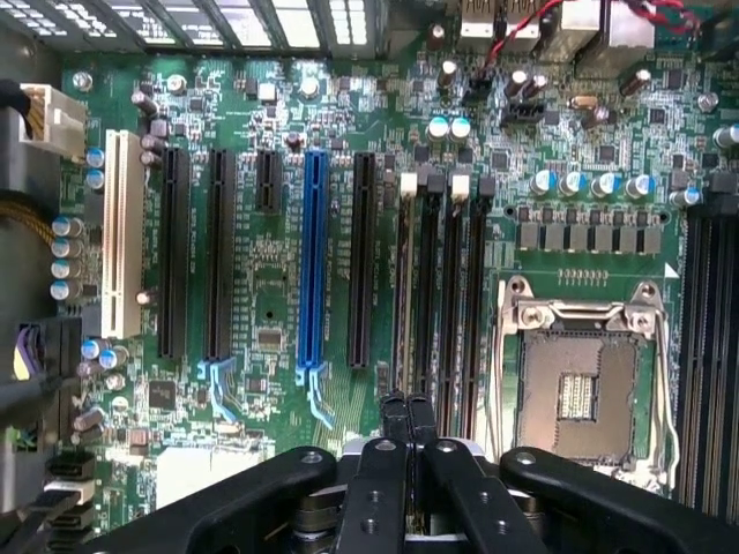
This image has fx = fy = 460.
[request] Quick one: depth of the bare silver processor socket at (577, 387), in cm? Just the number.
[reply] 19.6
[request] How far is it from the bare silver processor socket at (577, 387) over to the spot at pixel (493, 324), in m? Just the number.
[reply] 0.046
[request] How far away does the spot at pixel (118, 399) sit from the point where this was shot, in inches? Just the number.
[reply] 8.0
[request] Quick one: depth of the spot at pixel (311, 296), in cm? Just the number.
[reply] 19.3
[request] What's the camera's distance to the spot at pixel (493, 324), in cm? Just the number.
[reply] 19.6
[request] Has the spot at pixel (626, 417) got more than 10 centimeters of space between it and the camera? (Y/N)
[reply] Y
